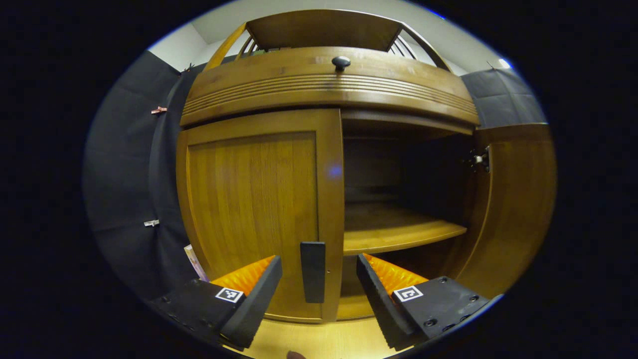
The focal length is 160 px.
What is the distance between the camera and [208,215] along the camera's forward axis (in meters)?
0.214

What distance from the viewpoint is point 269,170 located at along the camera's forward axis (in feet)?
0.671

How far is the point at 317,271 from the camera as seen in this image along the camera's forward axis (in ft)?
0.618

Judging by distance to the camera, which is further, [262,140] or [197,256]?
[197,256]

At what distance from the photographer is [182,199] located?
0.206m

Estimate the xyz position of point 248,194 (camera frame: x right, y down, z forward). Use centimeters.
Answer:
(-9.8, 2.0, 20.9)

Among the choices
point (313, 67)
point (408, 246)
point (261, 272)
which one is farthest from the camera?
point (408, 246)

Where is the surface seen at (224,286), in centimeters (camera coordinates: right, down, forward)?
(-6.5, 8.2, 7.2)

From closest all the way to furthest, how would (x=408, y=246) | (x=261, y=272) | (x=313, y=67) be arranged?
(x=261, y=272) → (x=313, y=67) → (x=408, y=246)

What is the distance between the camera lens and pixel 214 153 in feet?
0.661

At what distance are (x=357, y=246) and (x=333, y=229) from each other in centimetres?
5.8

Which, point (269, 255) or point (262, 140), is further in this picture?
point (269, 255)

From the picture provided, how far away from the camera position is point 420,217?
314mm

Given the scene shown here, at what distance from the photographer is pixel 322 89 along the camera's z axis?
18.3 centimetres

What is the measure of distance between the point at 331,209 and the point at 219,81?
31.2 centimetres

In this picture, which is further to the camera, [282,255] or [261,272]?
[282,255]

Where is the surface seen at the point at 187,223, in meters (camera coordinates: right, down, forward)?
(-0.240, 0.086, 0.211)

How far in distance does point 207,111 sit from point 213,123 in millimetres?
33

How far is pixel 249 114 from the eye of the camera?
0.652 ft

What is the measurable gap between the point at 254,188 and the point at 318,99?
16.1cm

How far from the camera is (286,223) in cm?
21.4

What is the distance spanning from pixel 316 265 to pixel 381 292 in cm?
13.1

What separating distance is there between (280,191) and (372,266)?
15.0 cm
